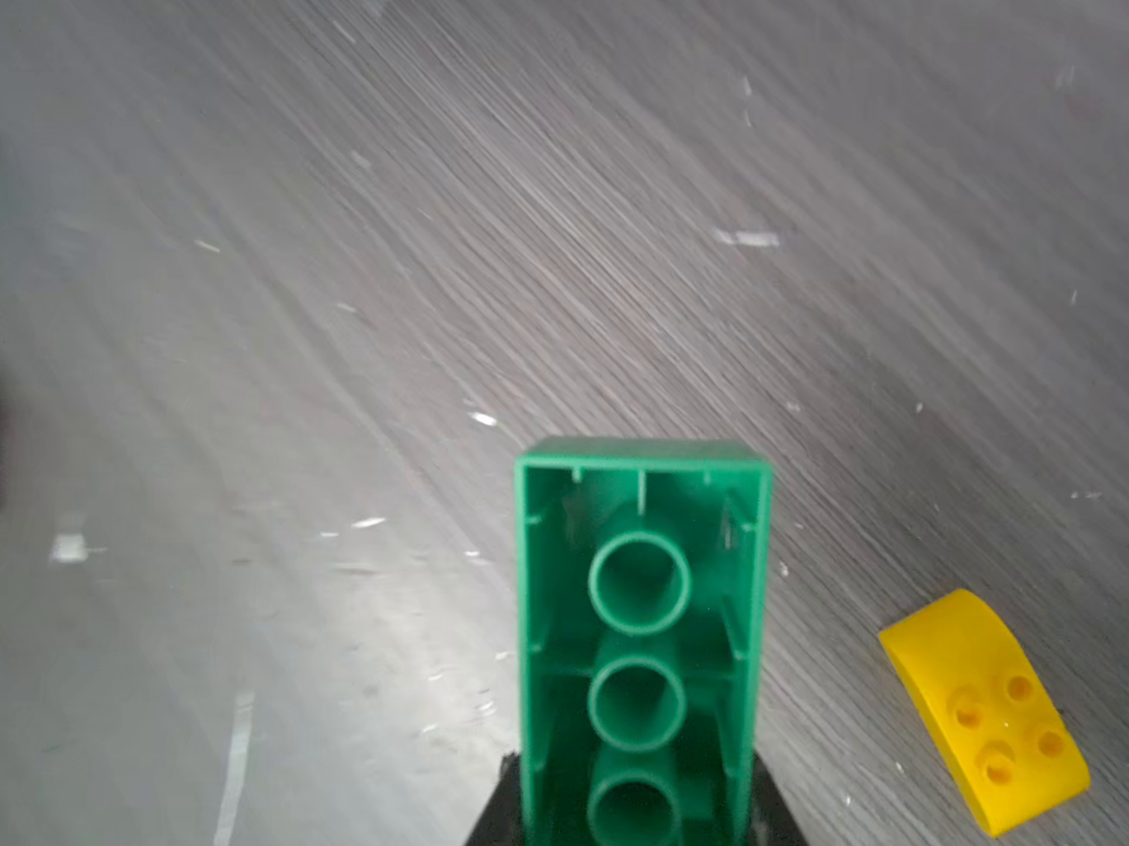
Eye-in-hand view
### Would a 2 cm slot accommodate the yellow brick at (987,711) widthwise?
no

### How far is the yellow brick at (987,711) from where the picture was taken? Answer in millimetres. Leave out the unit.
159

